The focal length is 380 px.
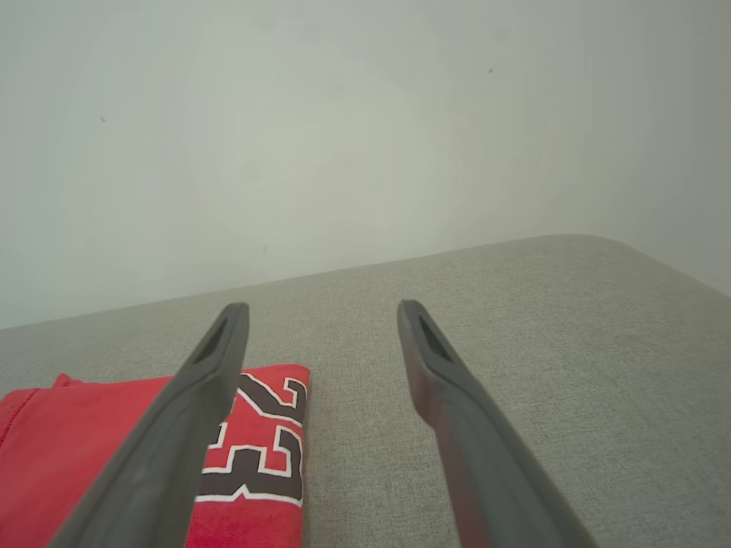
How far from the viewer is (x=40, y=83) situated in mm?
527

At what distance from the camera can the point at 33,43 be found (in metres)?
0.509

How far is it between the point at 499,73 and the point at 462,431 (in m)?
0.612

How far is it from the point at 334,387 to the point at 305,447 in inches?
2.09

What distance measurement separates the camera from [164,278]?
0.648 m

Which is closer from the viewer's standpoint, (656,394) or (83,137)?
(656,394)

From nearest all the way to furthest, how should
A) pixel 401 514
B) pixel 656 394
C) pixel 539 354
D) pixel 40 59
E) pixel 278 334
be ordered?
1. pixel 401 514
2. pixel 656 394
3. pixel 539 354
4. pixel 278 334
5. pixel 40 59

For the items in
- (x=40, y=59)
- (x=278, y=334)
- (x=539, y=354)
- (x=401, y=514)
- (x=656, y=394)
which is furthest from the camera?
(x=40, y=59)

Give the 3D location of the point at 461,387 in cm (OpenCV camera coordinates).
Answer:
(2.0, 2.4, 8.1)

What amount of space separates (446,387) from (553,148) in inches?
24.78

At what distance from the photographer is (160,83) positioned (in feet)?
1.774

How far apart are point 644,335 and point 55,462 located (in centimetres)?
40.8

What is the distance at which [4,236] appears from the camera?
59.9 centimetres

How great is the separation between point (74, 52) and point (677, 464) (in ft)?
2.585

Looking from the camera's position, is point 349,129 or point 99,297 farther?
point 99,297

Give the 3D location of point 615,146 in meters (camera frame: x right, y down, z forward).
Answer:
(0.384, -0.196, 0.613)

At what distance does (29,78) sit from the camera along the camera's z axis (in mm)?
523

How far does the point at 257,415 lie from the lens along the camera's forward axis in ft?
0.704

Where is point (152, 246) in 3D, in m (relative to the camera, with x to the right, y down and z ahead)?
(-0.367, -0.049, 0.624)

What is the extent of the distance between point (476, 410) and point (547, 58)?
0.636 metres

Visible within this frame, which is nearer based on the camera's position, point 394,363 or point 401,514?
point 401,514

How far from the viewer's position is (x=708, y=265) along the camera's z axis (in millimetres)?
699

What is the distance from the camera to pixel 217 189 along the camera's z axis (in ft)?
1.962
